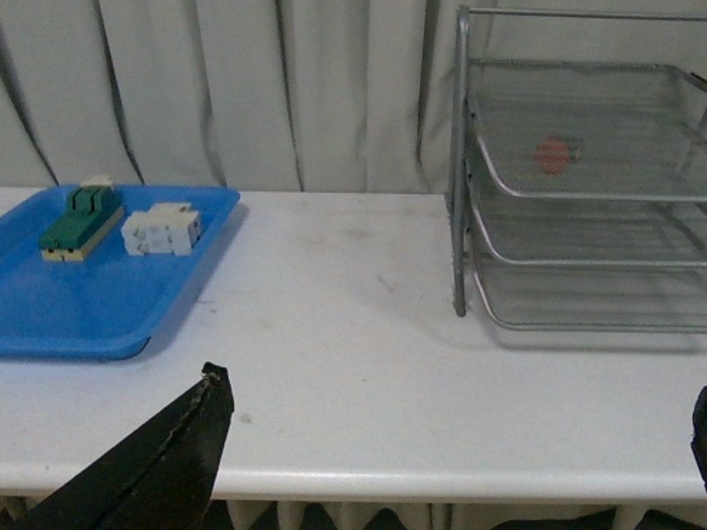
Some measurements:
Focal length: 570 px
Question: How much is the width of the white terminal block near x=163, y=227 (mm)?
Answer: About 84 millimetres.

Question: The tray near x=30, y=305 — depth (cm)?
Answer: Its depth is about 55.8 centimetres.

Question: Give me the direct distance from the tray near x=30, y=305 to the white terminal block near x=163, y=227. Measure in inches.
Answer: roughly 5.8 inches

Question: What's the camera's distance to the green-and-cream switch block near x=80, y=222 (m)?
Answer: It's about 0.637 metres away.

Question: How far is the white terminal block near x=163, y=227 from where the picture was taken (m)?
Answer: It's about 0.618 metres away.

